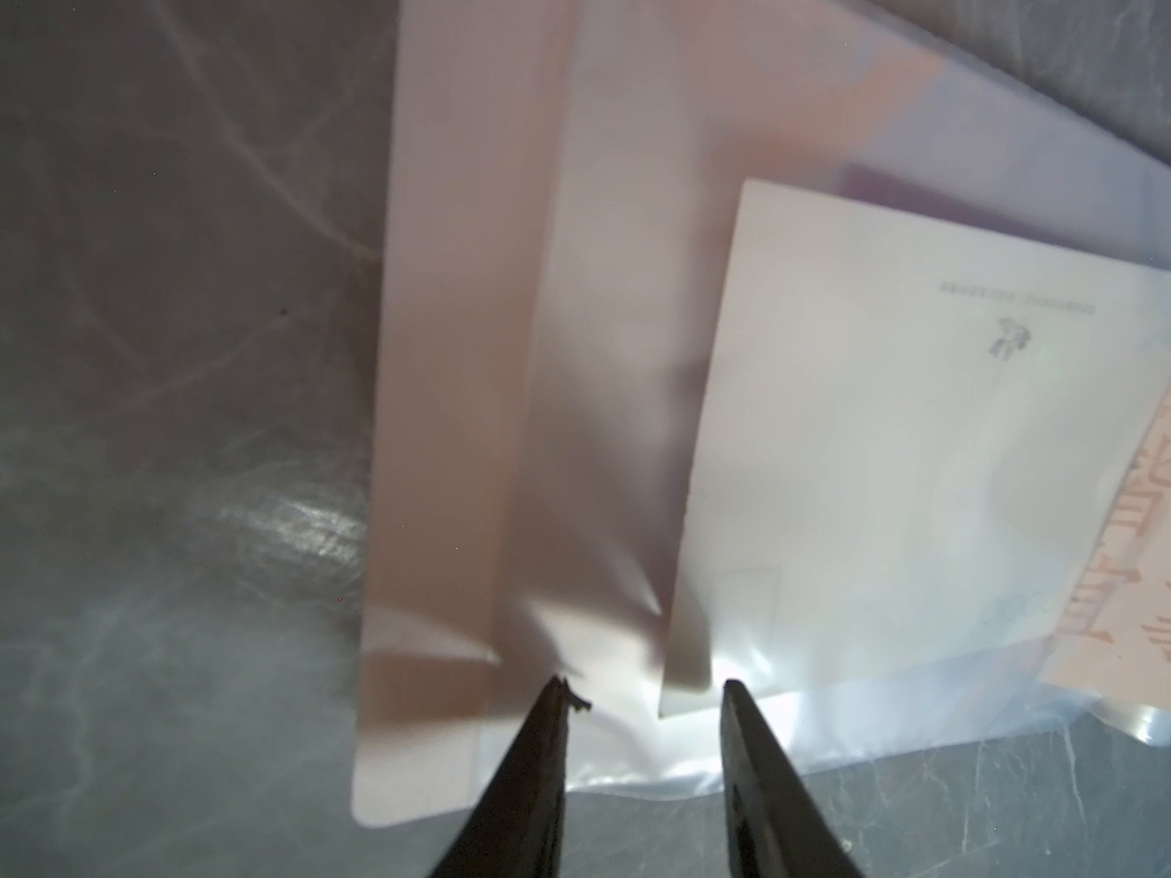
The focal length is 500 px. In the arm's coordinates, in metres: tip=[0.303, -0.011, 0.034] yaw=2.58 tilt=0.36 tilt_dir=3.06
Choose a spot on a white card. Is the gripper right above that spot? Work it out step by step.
White card: at (912, 491)
Where the gripper would land: (624, 645)
Error right in the image ≈ 0.064 m
Error up in the image ≈ 0.031 m
Image right, in the arm's axes = (cos(yaw), sin(yaw)) = (cos(2.58), sin(2.58)) = (-0.846, 0.533)
Image up, in the arm's axes = (-sin(yaw), cos(yaw)) = (-0.533, -0.846)
Move = error right × image right + error up × image up = 0.064 × (-0.846, 0.533) + 0.031 × (-0.533, -0.846) = (-0.071, 0.008) m
New position = tip + move = (0.303, -0.011) + (-0.071, 0.008) = (0.232, -0.003) m
Distance to move = √((-0.071)² + 0.008²) = 0.071 m
Lined up (within 0.02 m)? 0.071 ≥ 0.02, so no
